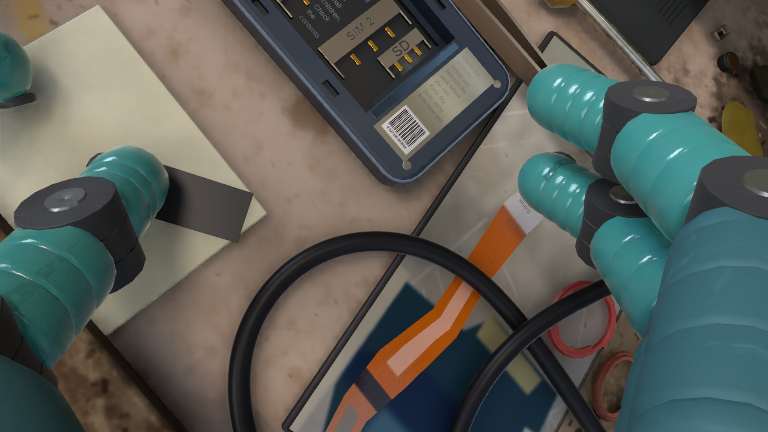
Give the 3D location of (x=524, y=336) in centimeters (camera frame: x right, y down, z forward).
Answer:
(3.9, 3.4, 14.6)

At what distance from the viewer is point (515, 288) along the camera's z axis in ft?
0.520

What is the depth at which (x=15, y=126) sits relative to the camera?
0.128 meters

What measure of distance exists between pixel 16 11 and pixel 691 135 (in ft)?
0.517

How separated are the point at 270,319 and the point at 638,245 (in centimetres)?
9.3

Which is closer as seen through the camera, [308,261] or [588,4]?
[308,261]

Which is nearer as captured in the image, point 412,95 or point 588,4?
point 412,95

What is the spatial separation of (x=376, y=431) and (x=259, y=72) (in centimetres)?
10.6

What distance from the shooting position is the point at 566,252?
164 millimetres

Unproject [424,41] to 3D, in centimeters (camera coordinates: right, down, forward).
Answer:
(1.2, -5.2, 15.6)

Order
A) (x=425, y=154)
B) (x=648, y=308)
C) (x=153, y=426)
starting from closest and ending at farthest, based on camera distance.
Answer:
(x=648, y=308) → (x=153, y=426) → (x=425, y=154)

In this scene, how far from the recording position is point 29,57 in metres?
0.121

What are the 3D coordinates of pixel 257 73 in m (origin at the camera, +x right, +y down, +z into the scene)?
(-0.036, -0.041, 0.148)

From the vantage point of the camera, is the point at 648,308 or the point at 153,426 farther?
the point at 153,426

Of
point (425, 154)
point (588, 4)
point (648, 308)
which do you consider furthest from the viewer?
point (588, 4)

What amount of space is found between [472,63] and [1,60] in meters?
0.116

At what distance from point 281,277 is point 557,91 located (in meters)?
0.082

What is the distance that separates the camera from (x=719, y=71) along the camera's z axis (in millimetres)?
192

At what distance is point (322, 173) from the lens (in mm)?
150

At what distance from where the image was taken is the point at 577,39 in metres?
0.177

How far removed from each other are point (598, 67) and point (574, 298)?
82mm

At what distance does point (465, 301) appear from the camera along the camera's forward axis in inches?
6.02

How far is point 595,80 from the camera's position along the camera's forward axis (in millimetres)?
108
